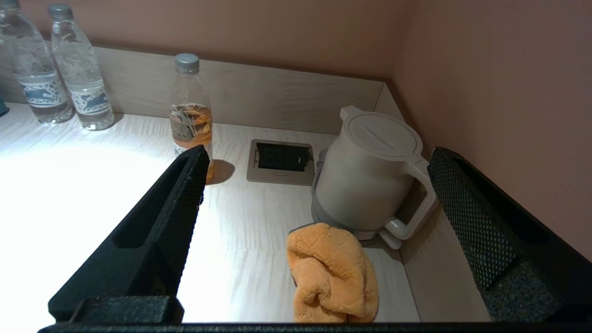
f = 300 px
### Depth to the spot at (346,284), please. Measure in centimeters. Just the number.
35.6

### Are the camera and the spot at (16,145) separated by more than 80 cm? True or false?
false

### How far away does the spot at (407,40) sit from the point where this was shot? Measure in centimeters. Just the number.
57.4

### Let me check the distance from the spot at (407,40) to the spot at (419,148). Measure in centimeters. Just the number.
27.8

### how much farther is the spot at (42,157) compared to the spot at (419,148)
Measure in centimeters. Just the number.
13.9

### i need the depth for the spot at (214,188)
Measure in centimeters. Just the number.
55.0

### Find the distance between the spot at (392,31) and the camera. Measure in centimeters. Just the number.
57.5

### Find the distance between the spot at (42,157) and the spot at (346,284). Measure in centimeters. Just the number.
58.2

